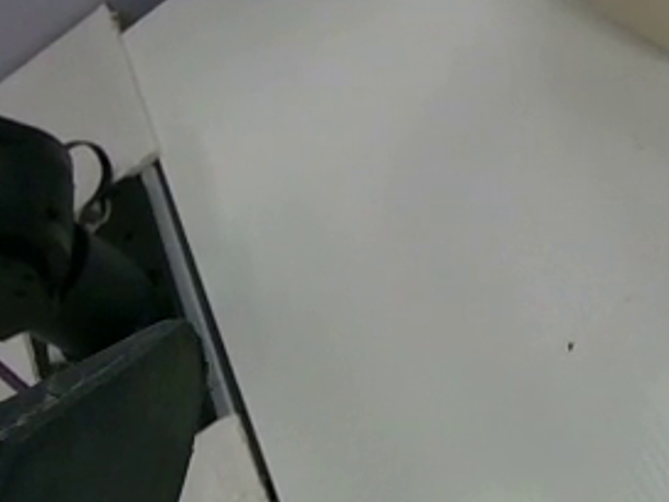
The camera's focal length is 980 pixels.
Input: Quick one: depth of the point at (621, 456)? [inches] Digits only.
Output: 15.3
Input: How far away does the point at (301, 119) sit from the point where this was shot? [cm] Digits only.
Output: 58.9
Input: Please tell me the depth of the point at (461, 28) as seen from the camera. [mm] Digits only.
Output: 553
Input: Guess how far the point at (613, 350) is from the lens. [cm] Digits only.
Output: 41.0
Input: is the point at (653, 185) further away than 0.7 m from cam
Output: no
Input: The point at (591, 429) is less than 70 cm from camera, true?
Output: yes
